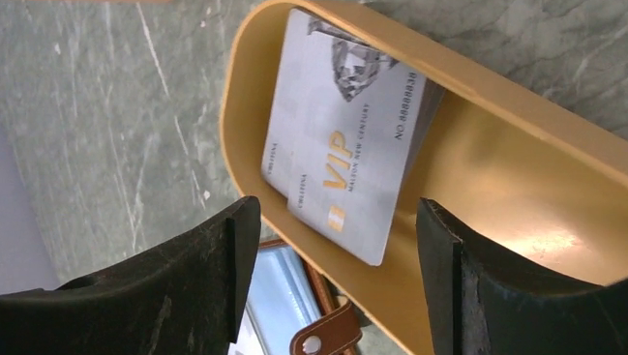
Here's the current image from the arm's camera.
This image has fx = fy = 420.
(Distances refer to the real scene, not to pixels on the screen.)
distance between the spot at (542, 178) and the spot at (355, 315) - 5 inches
Euclidean distance the spot at (579, 112) to the spot at (523, 338) - 4 inches
camera-to-spot at (355, 315) distance - 9 inches
less depth (the spot at (579, 112) vs the spot at (431, 170)) - the spot at (579, 112)
far object the spot at (607, 253) vs the spot at (523, 338) - the spot at (607, 253)
the spot at (542, 178) depth estimate - 6 inches
lens-to-spot at (533, 43) distance - 5 inches
spatial distance the spot at (533, 43) to the spot at (607, 253) - 3 inches
